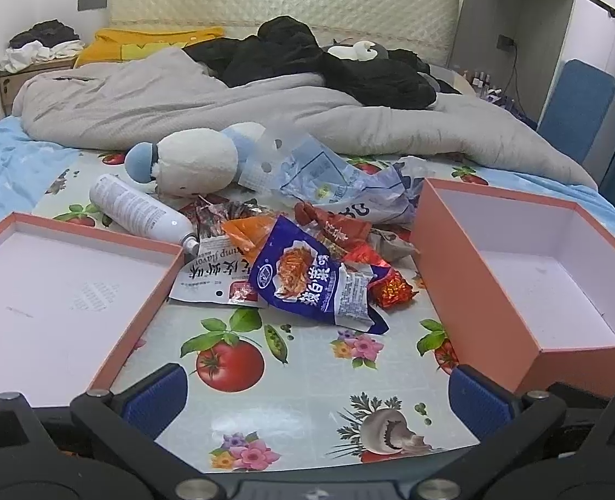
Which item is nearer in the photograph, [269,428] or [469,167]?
[269,428]

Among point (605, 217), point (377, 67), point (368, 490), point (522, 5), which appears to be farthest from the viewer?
point (522, 5)

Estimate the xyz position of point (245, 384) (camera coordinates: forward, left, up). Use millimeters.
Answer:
(381, 61, -130)

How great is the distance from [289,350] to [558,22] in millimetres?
2188

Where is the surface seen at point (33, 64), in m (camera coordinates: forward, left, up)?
(1.437, 1.262, 0.870)

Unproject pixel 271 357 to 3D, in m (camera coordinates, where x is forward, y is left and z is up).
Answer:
(0.414, 0.037, -0.111)

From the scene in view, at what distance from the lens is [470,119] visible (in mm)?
1037

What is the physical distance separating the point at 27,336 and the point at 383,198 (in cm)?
53.0

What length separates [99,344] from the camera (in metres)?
0.391

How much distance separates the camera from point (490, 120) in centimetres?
108.7

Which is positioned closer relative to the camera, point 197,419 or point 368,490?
point 368,490

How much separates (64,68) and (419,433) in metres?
1.967

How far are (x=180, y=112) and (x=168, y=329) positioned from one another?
543mm

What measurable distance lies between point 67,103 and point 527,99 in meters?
2.170

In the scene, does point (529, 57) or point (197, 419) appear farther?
point (529, 57)

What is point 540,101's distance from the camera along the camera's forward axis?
1.852 m

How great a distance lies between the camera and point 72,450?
0.256 ft

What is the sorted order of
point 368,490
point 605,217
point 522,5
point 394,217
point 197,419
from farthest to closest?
point 522,5, point 605,217, point 394,217, point 197,419, point 368,490

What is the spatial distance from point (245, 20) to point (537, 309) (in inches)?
74.42

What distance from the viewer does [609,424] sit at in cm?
6.6

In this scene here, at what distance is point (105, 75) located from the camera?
1.094 metres

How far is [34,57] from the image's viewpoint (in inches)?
56.39

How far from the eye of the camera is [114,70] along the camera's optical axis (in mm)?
1154
